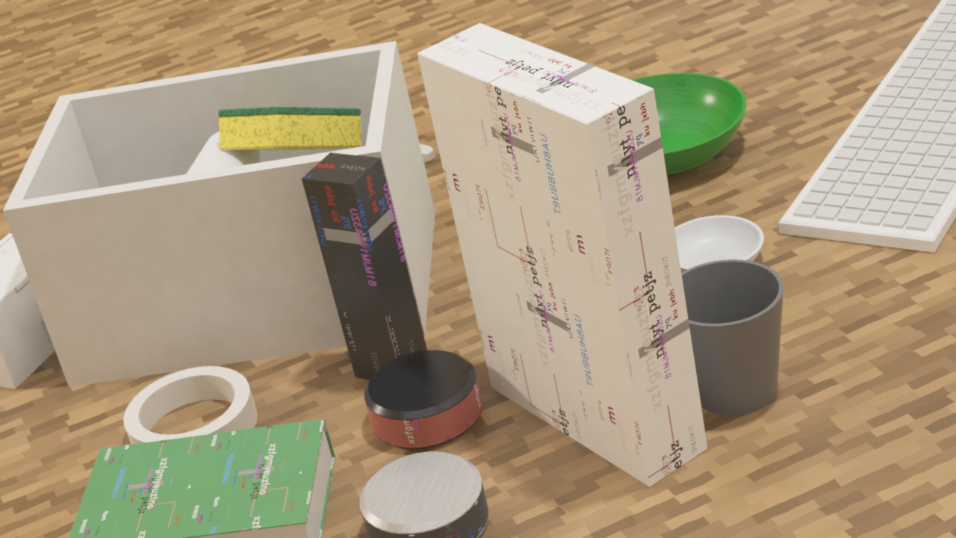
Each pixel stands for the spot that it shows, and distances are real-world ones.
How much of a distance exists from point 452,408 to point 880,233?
382 millimetres

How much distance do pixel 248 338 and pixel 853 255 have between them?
490mm

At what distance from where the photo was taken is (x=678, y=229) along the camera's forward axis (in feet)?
4.819

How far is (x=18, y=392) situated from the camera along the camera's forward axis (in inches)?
58.37

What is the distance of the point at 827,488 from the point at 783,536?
0.055 meters

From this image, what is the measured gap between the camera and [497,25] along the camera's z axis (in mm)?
1938

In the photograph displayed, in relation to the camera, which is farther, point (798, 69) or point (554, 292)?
point (798, 69)

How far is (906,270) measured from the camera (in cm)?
139.3

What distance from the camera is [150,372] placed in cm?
146.7

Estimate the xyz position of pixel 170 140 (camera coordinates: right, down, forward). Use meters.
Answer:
(-0.269, -0.113, 1.565)

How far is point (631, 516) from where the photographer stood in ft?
3.952

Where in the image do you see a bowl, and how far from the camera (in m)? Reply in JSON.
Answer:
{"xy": [717, 240], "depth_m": 1.471}

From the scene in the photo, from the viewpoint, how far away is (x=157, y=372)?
1.466 meters

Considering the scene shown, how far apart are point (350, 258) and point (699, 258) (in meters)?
0.301

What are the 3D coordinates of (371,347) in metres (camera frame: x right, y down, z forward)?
(-0.082, 0.061, 1.379)

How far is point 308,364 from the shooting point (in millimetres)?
1438

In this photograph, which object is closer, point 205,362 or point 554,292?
point 554,292

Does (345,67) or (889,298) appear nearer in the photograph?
(889,298)
